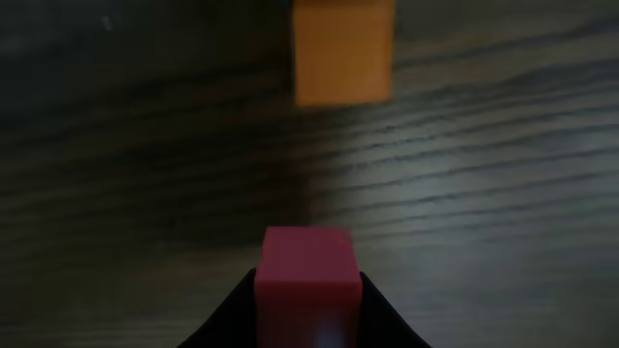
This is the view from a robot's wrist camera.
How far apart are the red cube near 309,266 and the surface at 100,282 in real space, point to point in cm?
I'd say 10.3 centimetres.
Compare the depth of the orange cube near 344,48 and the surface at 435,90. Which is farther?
The more distant is the surface at 435,90.
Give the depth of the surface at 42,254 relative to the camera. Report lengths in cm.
About 12.6 centimetres.
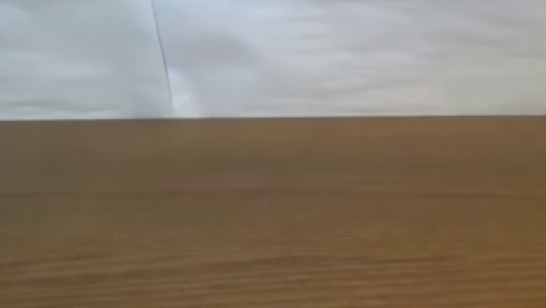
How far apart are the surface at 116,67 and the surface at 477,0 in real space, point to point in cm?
I'd say 39.7 centimetres.
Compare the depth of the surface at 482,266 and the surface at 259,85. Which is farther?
The more distant is the surface at 259,85.
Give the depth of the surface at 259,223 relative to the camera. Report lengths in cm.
About 45.8 centimetres.
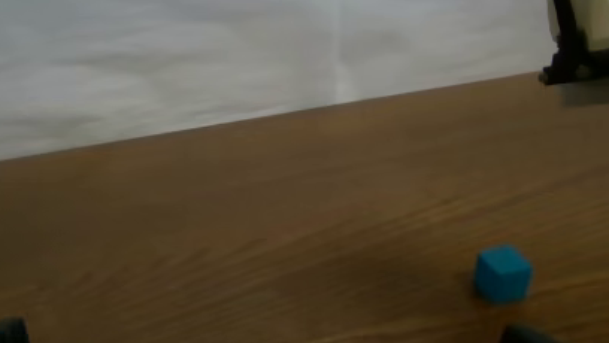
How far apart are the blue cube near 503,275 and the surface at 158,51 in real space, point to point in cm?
I'd say 45.0 centimetres.
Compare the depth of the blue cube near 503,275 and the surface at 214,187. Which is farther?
The more distant is the surface at 214,187.
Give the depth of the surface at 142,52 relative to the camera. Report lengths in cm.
About 57.4 centimetres.
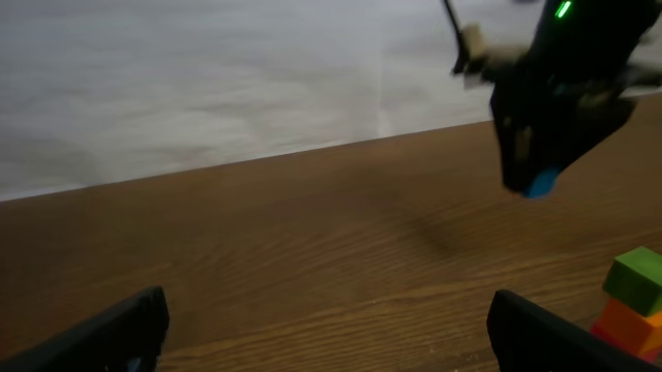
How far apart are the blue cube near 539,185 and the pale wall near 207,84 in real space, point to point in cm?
I'd say 50.3 centimetres.
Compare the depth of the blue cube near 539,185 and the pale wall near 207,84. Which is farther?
The more distant is the pale wall.
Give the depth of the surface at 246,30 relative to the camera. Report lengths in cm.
About 53.7 centimetres.
